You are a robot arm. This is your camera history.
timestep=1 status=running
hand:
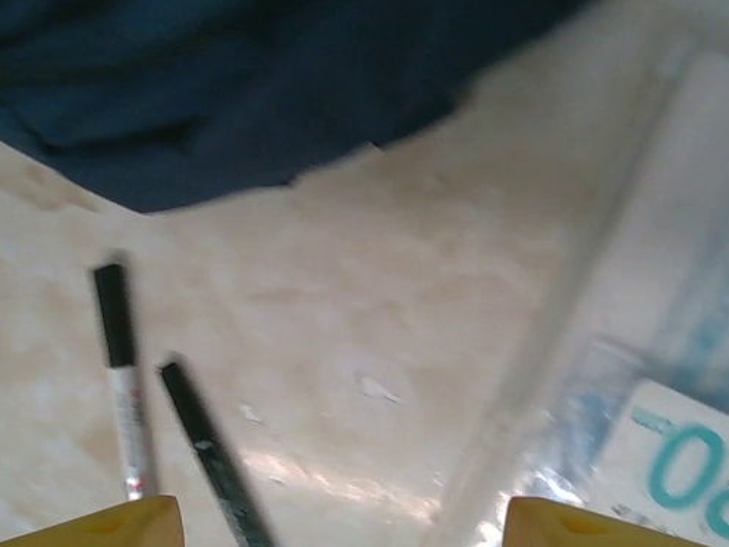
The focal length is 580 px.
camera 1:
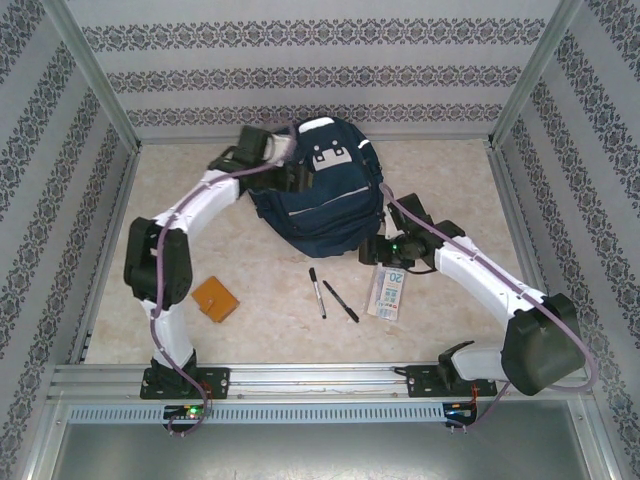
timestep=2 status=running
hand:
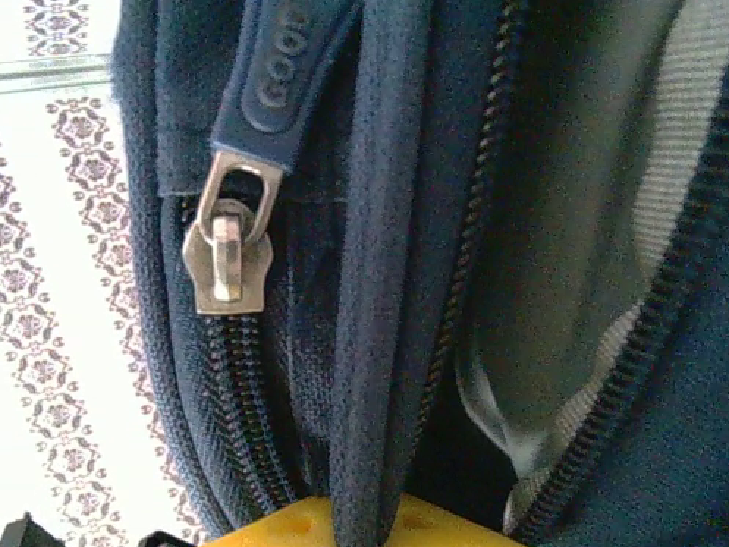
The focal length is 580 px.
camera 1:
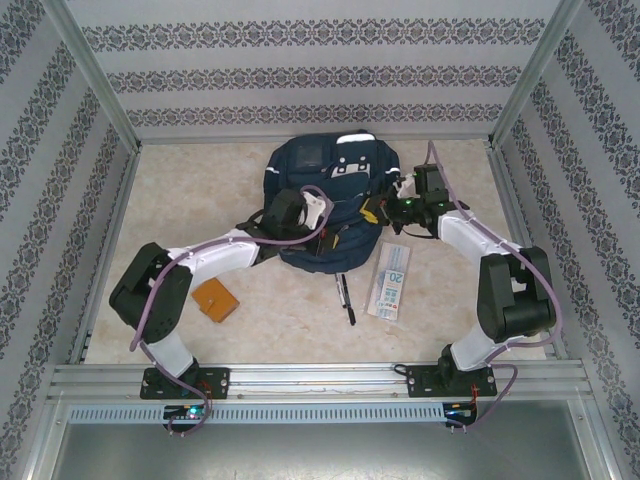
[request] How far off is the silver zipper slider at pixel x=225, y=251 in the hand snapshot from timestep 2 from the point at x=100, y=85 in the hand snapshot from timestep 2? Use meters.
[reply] 0.816 m
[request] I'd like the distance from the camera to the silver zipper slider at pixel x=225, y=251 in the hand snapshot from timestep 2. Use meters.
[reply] 0.079 m
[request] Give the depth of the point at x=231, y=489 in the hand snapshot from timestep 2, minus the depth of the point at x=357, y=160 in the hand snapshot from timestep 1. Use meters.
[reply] -0.106 m
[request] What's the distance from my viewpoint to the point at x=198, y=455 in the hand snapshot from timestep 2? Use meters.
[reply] 0.091 m
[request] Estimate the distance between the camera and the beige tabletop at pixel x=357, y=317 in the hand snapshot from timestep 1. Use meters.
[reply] 0.199 m
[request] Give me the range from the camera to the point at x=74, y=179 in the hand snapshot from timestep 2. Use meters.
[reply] 0.748 m
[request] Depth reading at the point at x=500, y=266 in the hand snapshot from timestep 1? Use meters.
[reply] 0.181 m
